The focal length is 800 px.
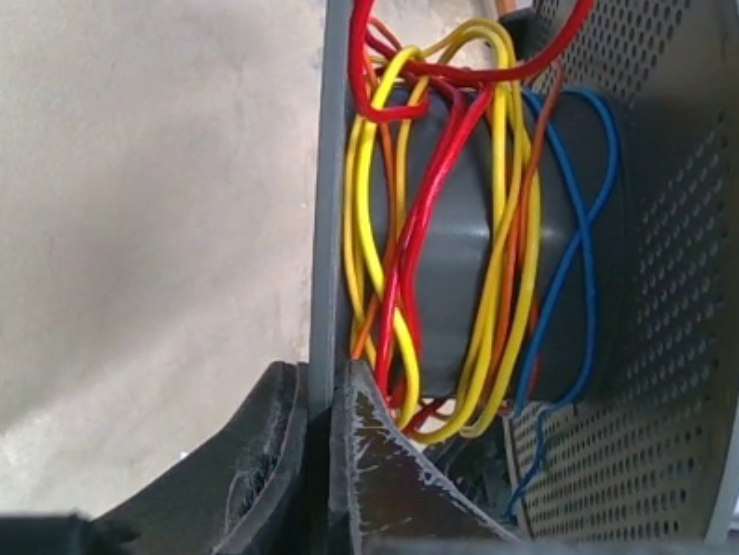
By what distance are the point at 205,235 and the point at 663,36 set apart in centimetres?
24.7

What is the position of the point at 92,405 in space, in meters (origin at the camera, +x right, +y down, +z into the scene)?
(-0.109, 0.050, 0.315)

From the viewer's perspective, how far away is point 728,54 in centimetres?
14.1

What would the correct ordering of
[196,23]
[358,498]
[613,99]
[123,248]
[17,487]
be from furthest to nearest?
[196,23]
[123,248]
[17,487]
[613,99]
[358,498]

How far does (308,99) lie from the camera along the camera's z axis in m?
0.43

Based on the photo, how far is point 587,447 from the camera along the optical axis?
0.609 ft

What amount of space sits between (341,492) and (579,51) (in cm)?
14.9

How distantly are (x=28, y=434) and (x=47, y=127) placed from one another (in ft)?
0.38

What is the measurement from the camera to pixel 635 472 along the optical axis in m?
0.17

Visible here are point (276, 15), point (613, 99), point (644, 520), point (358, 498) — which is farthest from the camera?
point (276, 15)

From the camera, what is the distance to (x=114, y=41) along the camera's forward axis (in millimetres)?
328

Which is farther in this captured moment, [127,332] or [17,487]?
[127,332]

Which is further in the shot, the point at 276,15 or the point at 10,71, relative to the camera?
the point at 276,15

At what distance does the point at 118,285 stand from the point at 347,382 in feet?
0.73

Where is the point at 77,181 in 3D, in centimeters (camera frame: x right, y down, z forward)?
(-11.5, -3.8, 31.2)

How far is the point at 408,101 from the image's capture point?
0.588 feet

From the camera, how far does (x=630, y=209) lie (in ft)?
0.58

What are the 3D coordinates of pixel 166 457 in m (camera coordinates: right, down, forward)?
(-0.087, 0.076, 0.344)

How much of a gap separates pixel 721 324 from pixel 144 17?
0.929 feet

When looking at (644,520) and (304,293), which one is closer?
(644,520)

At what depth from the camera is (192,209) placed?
0.36 metres

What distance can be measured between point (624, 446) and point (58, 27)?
25.9cm

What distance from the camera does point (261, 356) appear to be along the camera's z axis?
0.39 metres
